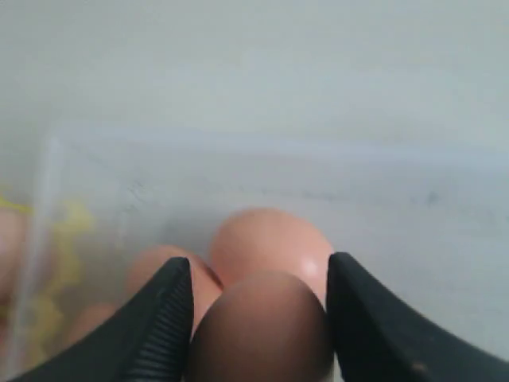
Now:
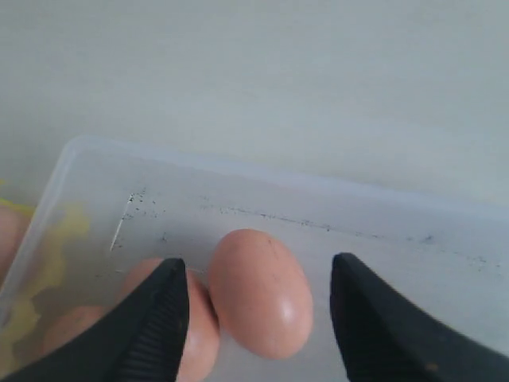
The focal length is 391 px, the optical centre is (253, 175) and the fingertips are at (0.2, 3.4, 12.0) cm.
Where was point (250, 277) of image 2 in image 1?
[254, 257]
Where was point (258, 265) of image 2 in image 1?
[262, 244]
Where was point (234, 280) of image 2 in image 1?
[238, 262]
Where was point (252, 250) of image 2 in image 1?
[254, 228]
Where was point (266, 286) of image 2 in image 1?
[272, 266]
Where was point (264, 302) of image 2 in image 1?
[270, 281]
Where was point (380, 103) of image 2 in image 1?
[380, 48]
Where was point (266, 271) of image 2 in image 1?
[270, 251]
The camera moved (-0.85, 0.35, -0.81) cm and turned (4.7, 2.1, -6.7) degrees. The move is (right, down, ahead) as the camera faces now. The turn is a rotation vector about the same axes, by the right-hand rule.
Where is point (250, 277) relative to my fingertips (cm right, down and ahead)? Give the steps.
In image 1: (254, 257)
Lens distortion: small
With the camera's turn undone = (254, 257) rotated by (-4.7, -2.1, 6.7) degrees = (228, 290)
Parallax in x = 228 - 250 = -22 px
Pixels from centre = 228 - 253 = -25 px
Depth = (focal length · move right - pixels from centre · move ahead) / parallax = (391 · (-0.85) - (-25) · (-0.81)) / (-22) = (-332.35 - 20.25) / (-22) = -352.6 / (-22) = 16.0 cm
Right of the camera = (x - centre x) · depth / focal length = (250 - 253) · 16.0 / 391 = -0.1 cm
Down from the camera = (y - centre y) · depth / focal length = (277 - 175) · 16.0 / 391 = 4.2 cm
Offset = (right, down, depth) - fingertips = (-0.1, 4.2, 16.0) - (0.2, 3.4, 12.0) = (-0.3, 0.8, 4.0) cm
Between the fingers? no
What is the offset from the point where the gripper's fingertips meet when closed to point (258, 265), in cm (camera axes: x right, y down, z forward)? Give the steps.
In image 1: (262, 244)
Lens distortion: small
With the camera's turn undone = (262, 244) rotated by (-4.7, -2.1, 6.7) degrees = (238, 277)
Parallax in x = 238 - 258 = -20 px
Pixels from centre = 238 - 253 = -15 px
Depth = (focal length · move right - pixels from centre · move ahead) / parallax = (391 · (-0.85) - (-15) · (-0.81)) / (-20) = (-332.35 - 12.15) / (-20) = -344.5 / (-20) = 17.2 cm
Right of the camera = (x - centre x) · depth / focal length = (258 - 253) · 17.2 / 391 = 0.2 cm
Down from the camera = (y - centre y) · depth / focal length = (265 - 175) · 17.2 / 391 = 4.0 cm
Offset = (right, down, depth) - fingertips = (0.2, 4.0, 17.2) - (0.2, 3.4, 12.0) = (0.0, 0.6, 5.2) cm
Between the fingers? no
